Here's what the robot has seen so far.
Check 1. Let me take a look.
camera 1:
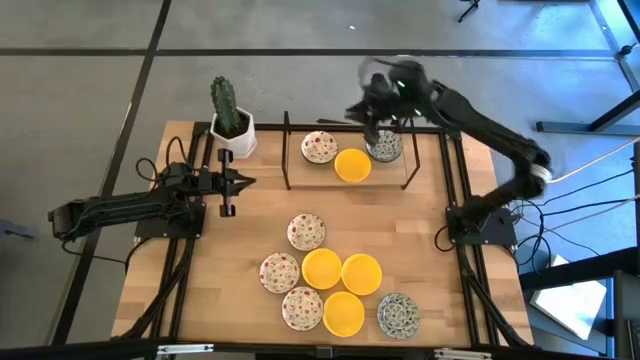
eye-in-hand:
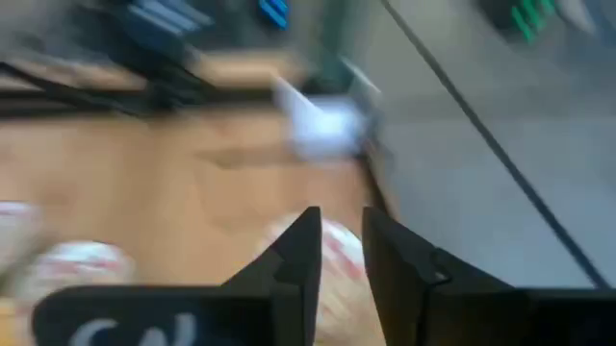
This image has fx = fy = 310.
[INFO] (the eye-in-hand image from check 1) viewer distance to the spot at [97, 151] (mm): 609
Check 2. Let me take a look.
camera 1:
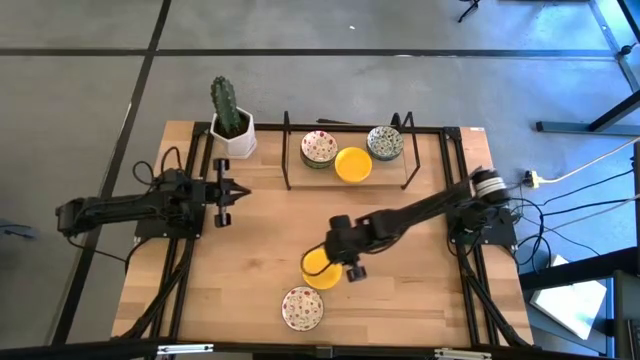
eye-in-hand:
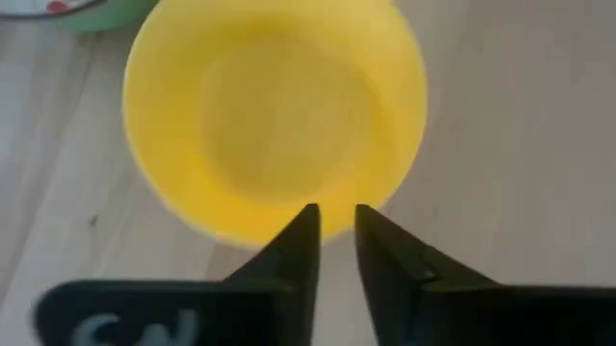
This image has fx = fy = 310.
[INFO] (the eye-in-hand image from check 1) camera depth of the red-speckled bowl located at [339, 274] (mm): 404
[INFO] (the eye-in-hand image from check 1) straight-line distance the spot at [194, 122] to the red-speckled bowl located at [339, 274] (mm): 494
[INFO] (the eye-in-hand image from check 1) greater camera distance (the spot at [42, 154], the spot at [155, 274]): spot at [42, 154]
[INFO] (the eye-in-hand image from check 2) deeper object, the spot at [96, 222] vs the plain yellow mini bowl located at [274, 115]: spot at [96, 222]
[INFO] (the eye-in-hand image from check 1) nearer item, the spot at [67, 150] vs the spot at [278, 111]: spot at [67, 150]
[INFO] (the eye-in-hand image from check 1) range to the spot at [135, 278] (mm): 446
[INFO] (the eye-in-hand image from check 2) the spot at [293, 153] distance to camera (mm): 165
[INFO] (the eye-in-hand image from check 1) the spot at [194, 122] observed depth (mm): 711
